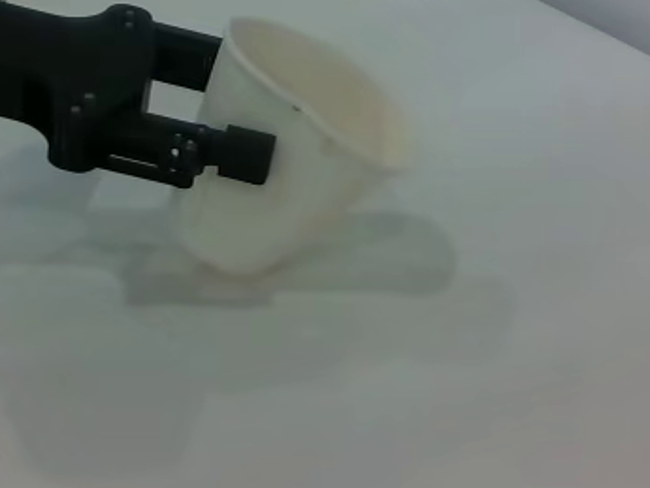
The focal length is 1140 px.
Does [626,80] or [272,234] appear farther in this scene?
[626,80]

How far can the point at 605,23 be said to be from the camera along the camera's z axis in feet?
2.197

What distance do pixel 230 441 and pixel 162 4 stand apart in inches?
16.21

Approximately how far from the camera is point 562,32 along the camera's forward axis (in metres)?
0.664

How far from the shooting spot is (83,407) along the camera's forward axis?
15.98 inches

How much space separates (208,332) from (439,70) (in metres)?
0.254

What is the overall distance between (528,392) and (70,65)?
198 millimetres

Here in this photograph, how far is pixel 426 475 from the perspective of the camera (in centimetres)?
37.8

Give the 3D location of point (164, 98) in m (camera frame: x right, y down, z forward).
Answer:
(-0.082, -0.074, 0.577)

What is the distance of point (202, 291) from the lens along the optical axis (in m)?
0.461

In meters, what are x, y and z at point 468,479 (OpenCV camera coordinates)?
(0.046, 0.075, 0.376)

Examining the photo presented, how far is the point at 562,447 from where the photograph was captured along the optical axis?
0.388 metres

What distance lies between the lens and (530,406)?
15.92 inches

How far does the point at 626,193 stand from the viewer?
20.43 inches

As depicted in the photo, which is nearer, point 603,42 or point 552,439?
point 552,439

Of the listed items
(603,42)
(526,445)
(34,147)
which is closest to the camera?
(526,445)

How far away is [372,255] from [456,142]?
0.347 feet

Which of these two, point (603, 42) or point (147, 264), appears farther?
point (603, 42)

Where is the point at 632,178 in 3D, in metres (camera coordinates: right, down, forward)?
(0.138, -0.030, 0.530)

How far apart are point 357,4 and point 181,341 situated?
0.343 meters

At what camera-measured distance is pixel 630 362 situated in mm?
423

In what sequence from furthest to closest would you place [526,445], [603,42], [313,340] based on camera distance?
[603,42], [313,340], [526,445]

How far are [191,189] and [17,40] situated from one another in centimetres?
8.7
